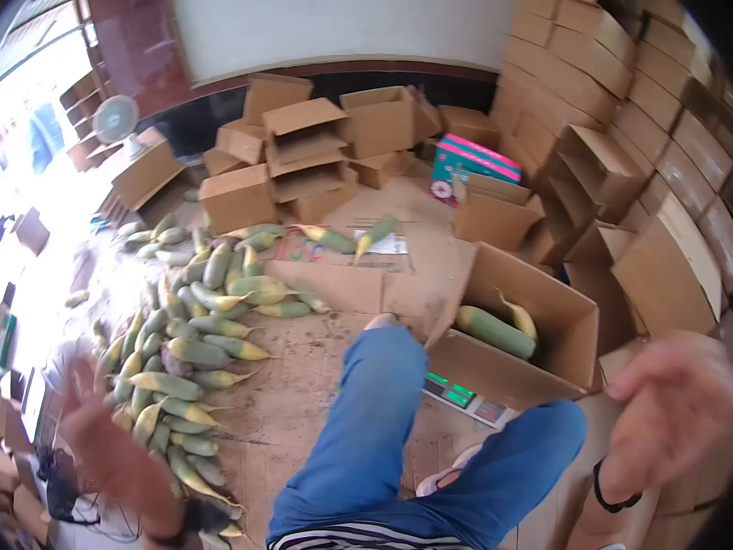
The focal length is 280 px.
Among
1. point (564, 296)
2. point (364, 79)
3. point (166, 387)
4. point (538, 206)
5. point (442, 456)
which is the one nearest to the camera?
point (564, 296)

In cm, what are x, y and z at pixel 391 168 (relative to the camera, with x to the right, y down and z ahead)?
(11.3, -47.1, 119.3)

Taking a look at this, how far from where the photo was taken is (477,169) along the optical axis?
3.196 ft

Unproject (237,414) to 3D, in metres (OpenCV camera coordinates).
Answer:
(-0.371, 0.409, 0.689)

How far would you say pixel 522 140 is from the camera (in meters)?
0.993

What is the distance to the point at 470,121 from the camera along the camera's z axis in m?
1.167

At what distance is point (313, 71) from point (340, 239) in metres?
0.839

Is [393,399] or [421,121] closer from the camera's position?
[393,399]

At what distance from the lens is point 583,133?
692 millimetres

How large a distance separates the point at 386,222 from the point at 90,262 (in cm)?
150.7

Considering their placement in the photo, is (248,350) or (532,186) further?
(532,186)

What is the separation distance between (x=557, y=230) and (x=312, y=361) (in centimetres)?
100.8

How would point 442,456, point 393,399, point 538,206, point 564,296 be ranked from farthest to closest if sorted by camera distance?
point 538,206, point 442,456, point 564,296, point 393,399

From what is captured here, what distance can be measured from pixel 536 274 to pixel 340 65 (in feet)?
3.988

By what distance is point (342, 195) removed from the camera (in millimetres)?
1144

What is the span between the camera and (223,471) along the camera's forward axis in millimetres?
583

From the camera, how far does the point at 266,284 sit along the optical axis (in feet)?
2.600

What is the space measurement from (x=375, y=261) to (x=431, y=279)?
0.207 m

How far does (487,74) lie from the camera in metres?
1.088

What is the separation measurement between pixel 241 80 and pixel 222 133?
0.535m

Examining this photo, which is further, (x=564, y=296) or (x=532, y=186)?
(x=532, y=186)

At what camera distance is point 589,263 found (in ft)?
2.132

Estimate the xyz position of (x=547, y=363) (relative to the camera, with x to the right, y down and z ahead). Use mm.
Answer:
(486, 232, 612)
